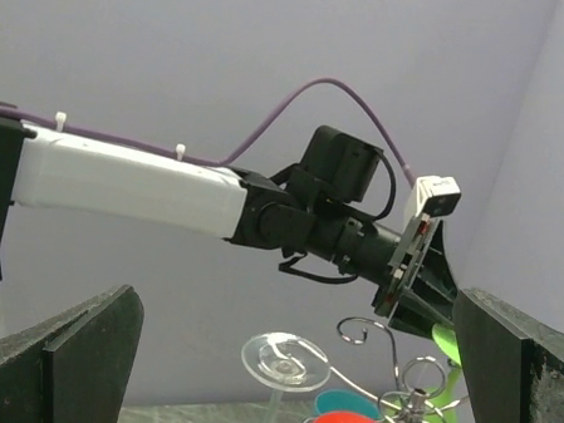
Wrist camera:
Horizontally, the rack at x=418, y=407 is offset from the gripper to the right.
Depth-wise, along the approach, the rack at x=418, y=407 lies in front of the fingers by 8.4 centimetres.
